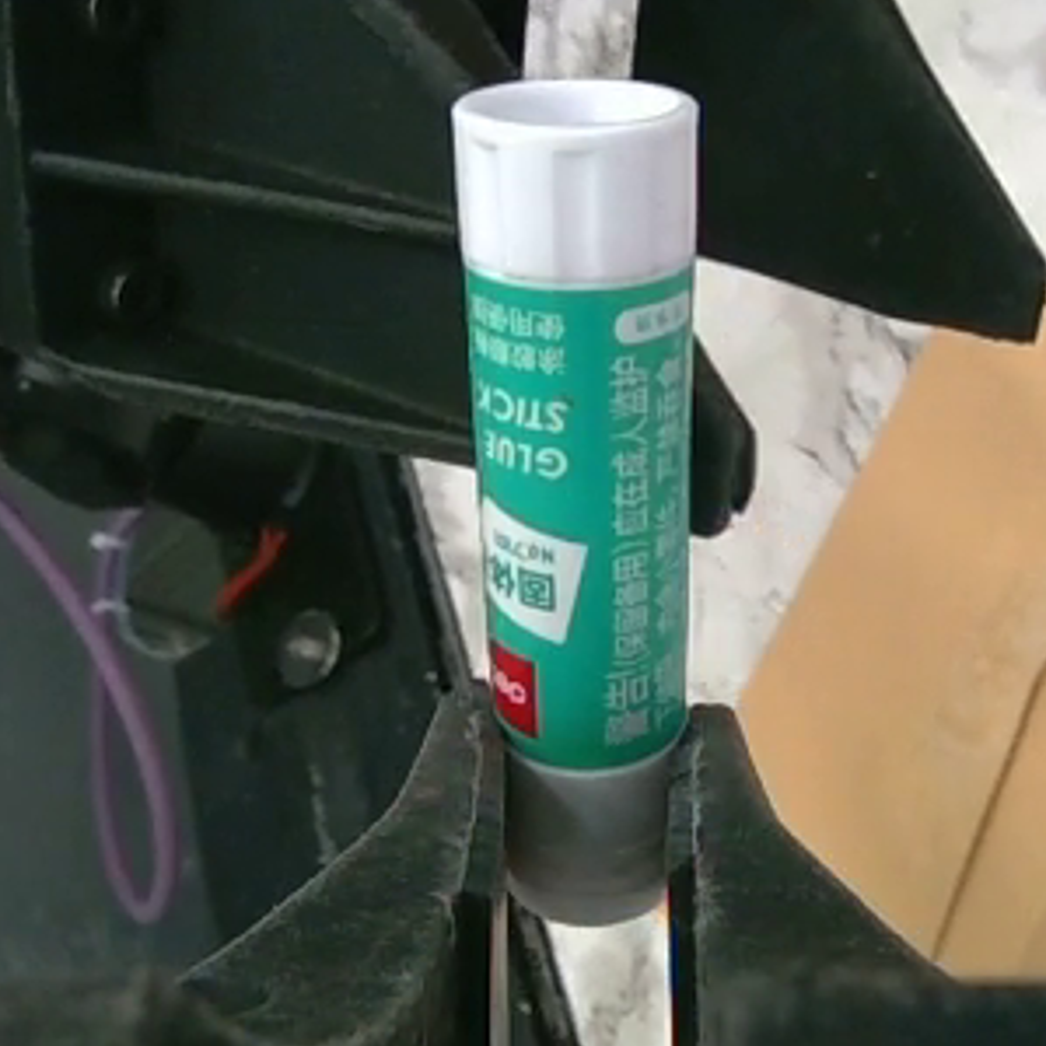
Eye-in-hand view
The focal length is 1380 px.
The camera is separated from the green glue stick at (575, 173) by 10.0 cm.
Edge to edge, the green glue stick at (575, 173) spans 1.7 cm.
